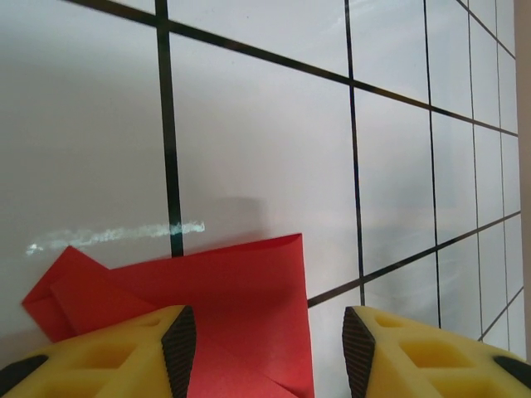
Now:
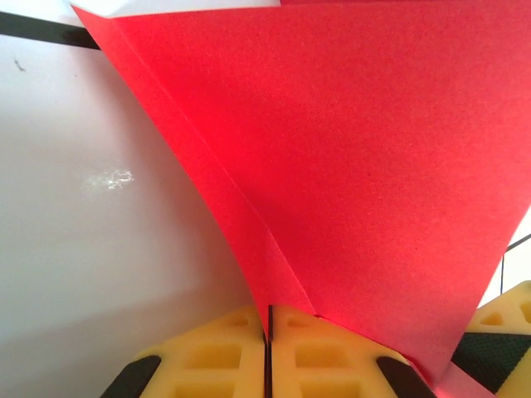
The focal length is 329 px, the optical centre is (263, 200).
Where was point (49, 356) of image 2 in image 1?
out of view
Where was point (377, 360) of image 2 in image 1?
on the gripper
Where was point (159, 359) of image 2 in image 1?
on the gripper
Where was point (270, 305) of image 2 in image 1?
on the gripper
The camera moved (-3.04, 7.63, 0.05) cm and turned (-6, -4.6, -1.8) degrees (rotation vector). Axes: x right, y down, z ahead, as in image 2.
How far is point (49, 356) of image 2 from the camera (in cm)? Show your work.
Same point in image 1: out of view, so can't triangulate
Depth ~ 6.8 cm
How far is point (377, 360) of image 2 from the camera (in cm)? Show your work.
Same point in image 1: it moves with the camera, so can't triangulate
Depth ~ 6.3 cm
